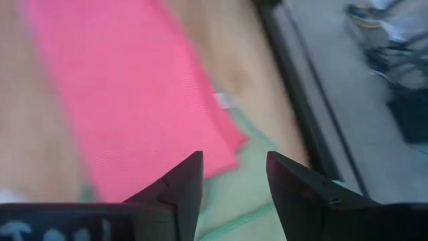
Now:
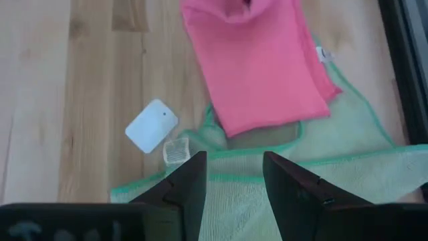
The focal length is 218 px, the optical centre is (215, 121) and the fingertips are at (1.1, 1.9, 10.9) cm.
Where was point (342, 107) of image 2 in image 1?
[250, 155]
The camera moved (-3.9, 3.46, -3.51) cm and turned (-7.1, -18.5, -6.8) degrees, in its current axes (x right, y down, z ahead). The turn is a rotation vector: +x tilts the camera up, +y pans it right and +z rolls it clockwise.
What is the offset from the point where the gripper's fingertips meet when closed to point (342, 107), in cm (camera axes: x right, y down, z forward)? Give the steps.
Same point in image 1: (250, 155)
Lens distortion: small
Corrected for the turn = (250, 155) rotated by (7.1, 18.5, 6.8) degrees = (325, 138)
Parallax in y = 138 − 107 = 31 px
Pixels from centre = 138 − 121 = 17 px
Depth = (focal length × move down − pixels from centre × move ahead) / parallax = (218 × 3.46 − 17 × (-3.51)) / 31 = (754.28 − (-59.67)) / 31 = 813.95 / 31 = 26.3 cm
Right of the camera ≈ 15.5 cm
Down from the camera ≈ -1.8 cm
From the fingertips = (right, down, depth) − fingertips = (15.5, -1.8, 26.3) − (1.1, 1.9, 10.9) = (14.4, -3.7, 15.4) cm
Between the fingers? no
